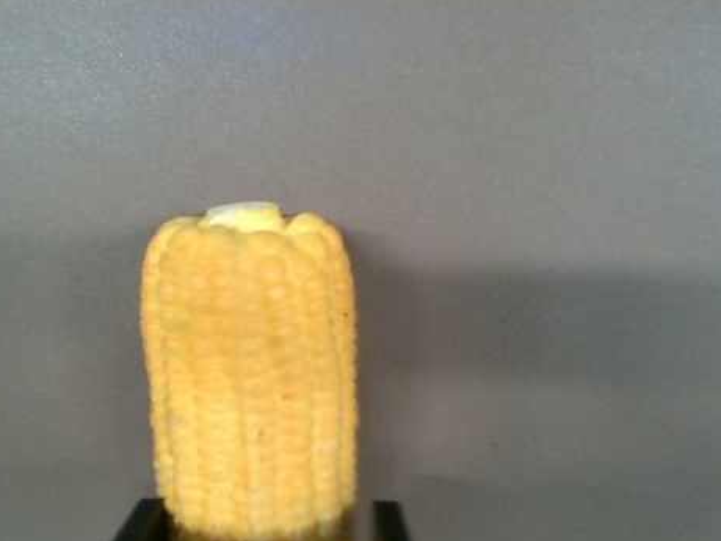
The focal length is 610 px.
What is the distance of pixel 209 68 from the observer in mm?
159

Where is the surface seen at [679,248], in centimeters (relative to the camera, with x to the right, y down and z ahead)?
(8.7, -0.6, 17.2)

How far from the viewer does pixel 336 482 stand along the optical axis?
0.461 ft

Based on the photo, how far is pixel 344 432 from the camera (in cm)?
14.2

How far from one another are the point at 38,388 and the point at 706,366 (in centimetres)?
19.3

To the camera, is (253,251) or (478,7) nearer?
(253,251)

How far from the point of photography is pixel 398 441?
177 millimetres

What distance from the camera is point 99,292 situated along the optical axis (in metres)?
0.166

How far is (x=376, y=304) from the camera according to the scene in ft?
0.560

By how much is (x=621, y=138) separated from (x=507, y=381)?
72mm

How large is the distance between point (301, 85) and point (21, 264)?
0.093 meters

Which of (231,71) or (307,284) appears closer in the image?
(307,284)

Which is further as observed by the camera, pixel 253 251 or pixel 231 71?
pixel 231 71

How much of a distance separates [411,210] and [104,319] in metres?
0.092

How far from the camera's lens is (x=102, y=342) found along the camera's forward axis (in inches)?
6.64

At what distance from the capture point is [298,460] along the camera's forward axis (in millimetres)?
134

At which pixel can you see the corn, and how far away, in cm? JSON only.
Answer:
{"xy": [256, 388], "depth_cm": 12.9}

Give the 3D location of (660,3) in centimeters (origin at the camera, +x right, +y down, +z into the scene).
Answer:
(7.5, -6.7, 16.3)
